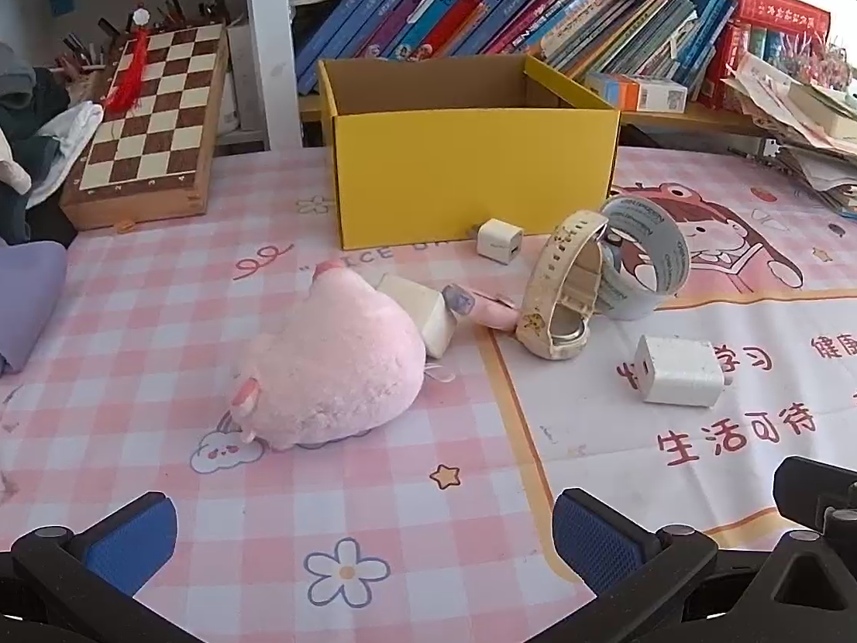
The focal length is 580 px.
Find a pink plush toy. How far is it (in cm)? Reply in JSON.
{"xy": [335, 364], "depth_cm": 28.3}
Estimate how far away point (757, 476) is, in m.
0.280
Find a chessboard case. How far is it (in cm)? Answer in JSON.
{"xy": [153, 132], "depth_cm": 52.8}
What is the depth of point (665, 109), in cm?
66.1
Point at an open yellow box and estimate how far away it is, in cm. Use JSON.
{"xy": [474, 163], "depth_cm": 43.2}
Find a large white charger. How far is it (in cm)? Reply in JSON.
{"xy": [679, 372], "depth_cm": 31.5}
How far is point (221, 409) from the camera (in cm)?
34.3
